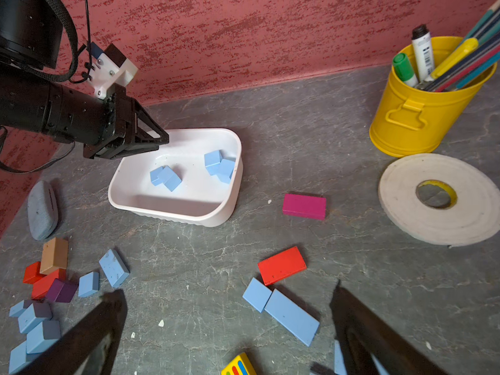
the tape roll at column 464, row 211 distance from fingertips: 33.6 centimeters
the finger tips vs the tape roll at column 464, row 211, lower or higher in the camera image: lower
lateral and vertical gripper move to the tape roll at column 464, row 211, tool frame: right: 29.2 centimeters / down: 5.6 centimeters
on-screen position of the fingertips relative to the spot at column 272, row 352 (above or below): above
